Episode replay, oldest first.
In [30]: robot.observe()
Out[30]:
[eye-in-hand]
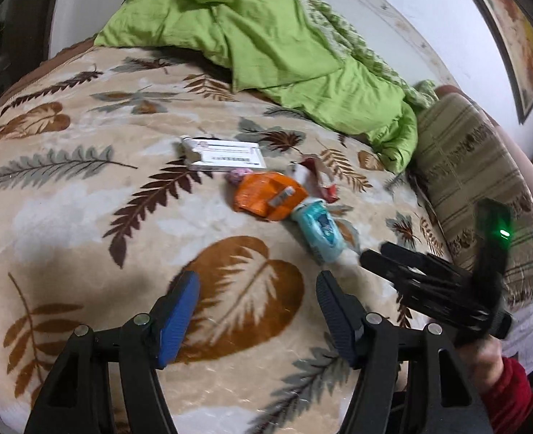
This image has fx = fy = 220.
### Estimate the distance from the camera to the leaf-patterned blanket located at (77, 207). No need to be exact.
160 millimetres

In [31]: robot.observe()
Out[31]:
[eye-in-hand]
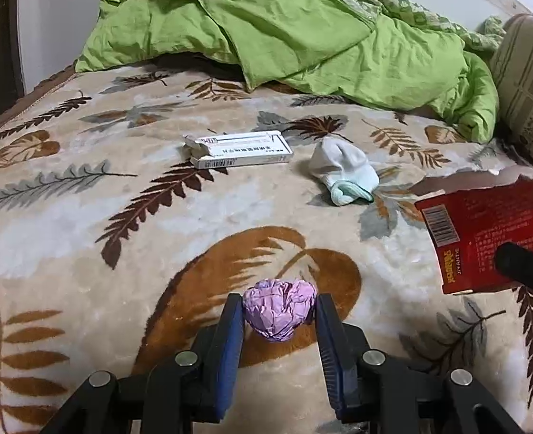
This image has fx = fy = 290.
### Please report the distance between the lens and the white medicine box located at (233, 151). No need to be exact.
315 millimetres

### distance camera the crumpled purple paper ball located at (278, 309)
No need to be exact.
106 millimetres

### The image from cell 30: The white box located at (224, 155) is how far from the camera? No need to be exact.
287 millimetres

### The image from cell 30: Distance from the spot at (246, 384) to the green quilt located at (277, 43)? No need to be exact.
611 millimetres

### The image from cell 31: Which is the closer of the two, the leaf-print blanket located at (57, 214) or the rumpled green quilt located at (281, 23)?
The leaf-print blanket

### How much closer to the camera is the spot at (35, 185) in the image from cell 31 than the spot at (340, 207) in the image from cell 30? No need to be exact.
126 millimetres

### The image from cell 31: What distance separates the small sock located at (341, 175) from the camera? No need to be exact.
302 millimetres

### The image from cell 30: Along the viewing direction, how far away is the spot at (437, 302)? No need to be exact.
127 millimetres

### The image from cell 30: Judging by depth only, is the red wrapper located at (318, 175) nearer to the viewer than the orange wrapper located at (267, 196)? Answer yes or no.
No

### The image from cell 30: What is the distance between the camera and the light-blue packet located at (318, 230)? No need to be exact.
264 millimetres

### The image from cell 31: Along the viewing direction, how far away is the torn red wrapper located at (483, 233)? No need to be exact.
128 millimetres

